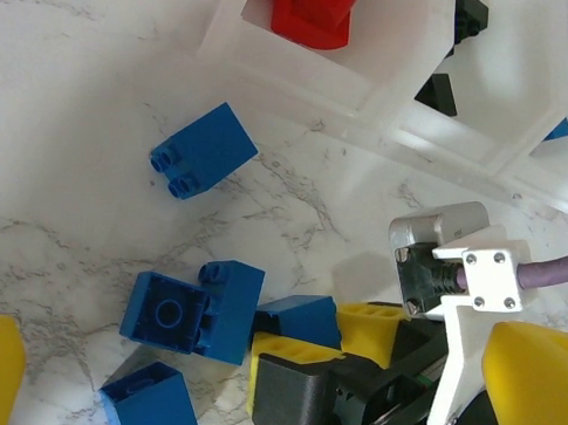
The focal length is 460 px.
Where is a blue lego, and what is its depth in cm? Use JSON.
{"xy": [214, 145], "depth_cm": 23.0}
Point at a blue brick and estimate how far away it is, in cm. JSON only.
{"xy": [175, 315], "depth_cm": 21.9}
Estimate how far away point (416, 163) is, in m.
0.349
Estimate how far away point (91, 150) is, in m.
0.231
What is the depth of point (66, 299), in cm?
21.5
